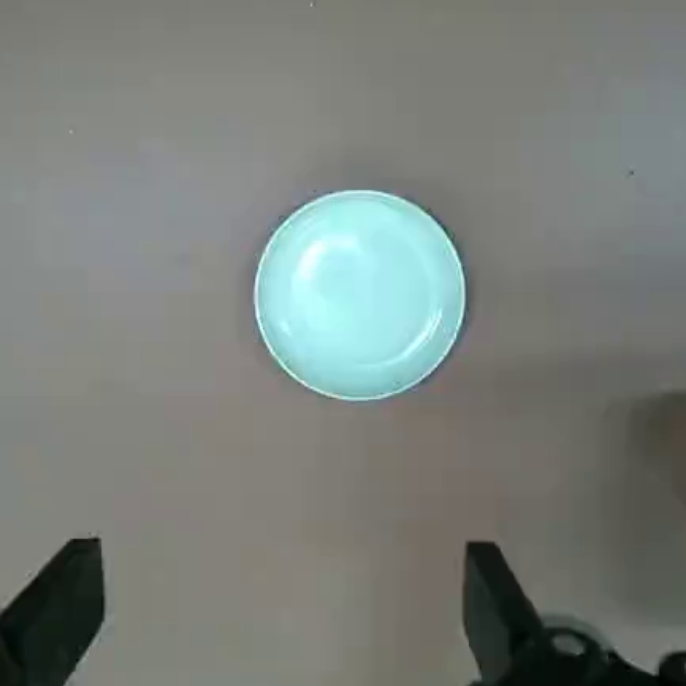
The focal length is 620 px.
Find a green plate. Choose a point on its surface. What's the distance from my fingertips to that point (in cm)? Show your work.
Where the fingertips would meet: at (287, 550), depth ≈ 15.6 cm
Green plate: at (360, 279), depth ≈ 59.4 cm
Forward = object depth - fingertip depth = 59.4 - 15.6 = 43.8 cm
Right of the fingertips ≈ 4.8 cm
Down from the fingertips ≈ -11.9 cm
Straight-line distance = sqrt(forward^2 + right^2 + down^2) = sqrt(43.8^2 + 4.8^2 + (-11.9)^2) = 45.6 cm
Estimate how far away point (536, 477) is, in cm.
62.5
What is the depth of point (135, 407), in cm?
63.8
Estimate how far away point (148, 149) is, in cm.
59.5
